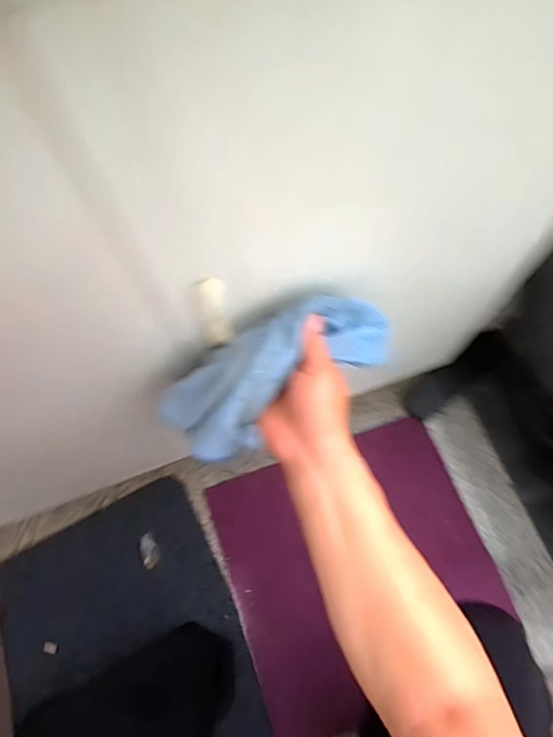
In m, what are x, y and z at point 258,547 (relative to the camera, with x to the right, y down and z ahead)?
(-0.031, 0.306, 0.801)

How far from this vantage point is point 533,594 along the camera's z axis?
0.771 m

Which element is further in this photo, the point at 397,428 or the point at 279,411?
the point at 397,428

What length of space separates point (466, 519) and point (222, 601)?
1.422 ft

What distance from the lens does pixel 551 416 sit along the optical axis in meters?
0.839

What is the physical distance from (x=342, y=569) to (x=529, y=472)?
664 millimetres

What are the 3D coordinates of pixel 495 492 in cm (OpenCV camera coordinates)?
(37.9, 21.4, 81.1)

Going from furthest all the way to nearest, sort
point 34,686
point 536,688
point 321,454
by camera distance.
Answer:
point 34,686
point 536,688
point 321,454

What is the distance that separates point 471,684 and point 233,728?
1.840 ft

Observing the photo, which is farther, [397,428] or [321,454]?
[397,428]

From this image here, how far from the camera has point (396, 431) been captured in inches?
32.84

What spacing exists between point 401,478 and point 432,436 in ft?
0.433

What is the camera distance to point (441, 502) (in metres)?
0.783

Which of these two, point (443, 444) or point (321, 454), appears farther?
point (443, 444)

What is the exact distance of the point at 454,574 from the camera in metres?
0.724

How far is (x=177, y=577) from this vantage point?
0.783 metres

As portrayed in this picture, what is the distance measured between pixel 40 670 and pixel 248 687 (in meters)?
0.330

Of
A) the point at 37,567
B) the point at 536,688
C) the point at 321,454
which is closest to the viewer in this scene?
the point at 321,454

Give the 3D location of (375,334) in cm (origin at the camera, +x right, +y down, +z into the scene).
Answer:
(8.4, -2.9, 39.8)

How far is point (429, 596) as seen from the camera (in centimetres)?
32.7

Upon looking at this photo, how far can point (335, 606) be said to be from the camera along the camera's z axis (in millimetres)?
344

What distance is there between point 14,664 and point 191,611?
28.7 centimetres

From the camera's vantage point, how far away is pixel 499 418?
0.890 metres
